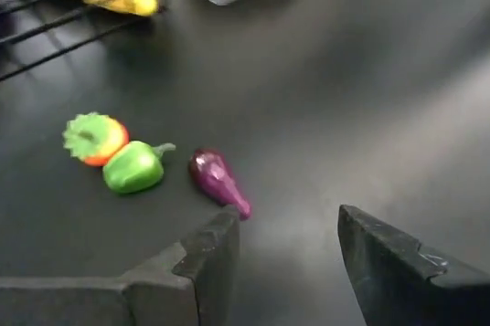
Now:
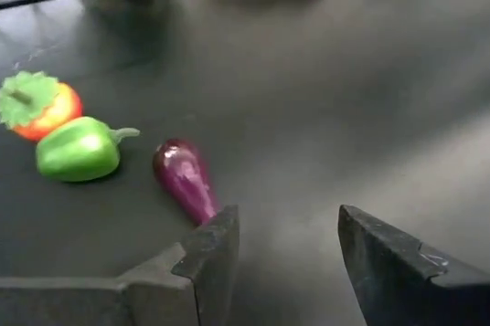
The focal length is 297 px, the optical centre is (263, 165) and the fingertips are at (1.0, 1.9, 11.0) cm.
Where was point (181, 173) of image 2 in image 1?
[213, 174]
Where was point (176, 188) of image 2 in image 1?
[212, 186]
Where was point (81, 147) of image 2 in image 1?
[136, 165]
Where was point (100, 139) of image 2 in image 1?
[148, 157]
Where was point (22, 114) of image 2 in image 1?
[88, 147]
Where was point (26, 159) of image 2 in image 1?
[96, 180]
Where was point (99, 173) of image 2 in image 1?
[151, 182]
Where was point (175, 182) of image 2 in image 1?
[210, 181]
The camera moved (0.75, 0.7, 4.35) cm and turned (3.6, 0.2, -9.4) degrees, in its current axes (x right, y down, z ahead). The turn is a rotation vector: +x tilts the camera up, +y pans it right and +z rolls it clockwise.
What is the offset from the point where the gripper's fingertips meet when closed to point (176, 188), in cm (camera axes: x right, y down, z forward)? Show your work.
Match in image 1: (212, 186)
Lens distortion: small
Without the rotation = (212, 186) rotated by (-3.6, -0.2, 9.4) degrees = (206, 196)
Parallax in x = 206 - 176 = 30 px
Pixels from centre = 206 - 263 = -57 px
Depth = (focal length · move right - pixels from centre · move ahead) / parallax = (297 · 0.75 - (-57) · 4.35) / 30 = (222.75 - (-247.95)) / 30 = 470.7 / 30 = 15.7 cm
Right of the camera = (x - centre x) · depth / focal length = (176 - 263) · 15.7 / 297 = -4.6 cm
Down from the camera = (y - centre y) · depth / focal length = (188 - 165) · 15.7 / 297 = 1.2 cm
Offset = (right, down, depth) - fingertips = (-4.6, 1.2, 15.7) - (1.0, 1.9, 11.0) = (-5.6, -0.7, 4.7) cm
Between the fingers? no
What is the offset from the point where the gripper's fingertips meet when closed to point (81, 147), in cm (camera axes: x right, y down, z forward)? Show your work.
Match in image 1: (136, 165)
Lens distortion: small
Without the rotation = (136, 165) rotated by (-3.6, -0.2, 9.4) degrees = (135, 163)
Parallax in x = 135 - 81 = 54 px
Pixels from centre = 135 - 263 = -128 px
Depth = (focal length · move right - pixels from centre · move ahead) / parallax = (297 · 0.75 - (-128) · 4.35) / 54 = (222.75 - (-556.8)) / 54 = 779.55 / 54 = 14.4 cm
Right of the camera = (x - centre x) · depth / focal length = (81 - 263) · 14.4 / 297 = -8.8 cm
Down from the camera = (y - centre y) · depth / focal length = (147 - 165) · 14.4 / 297 = -0.9 cm
Offset = (right, down, depth) - fingertips = (-8.8, -0.9, 14.4) - (1.0, 1.9, 11.0) = (-9.8, -2.8, 3.4) cm
Between the fingers? no
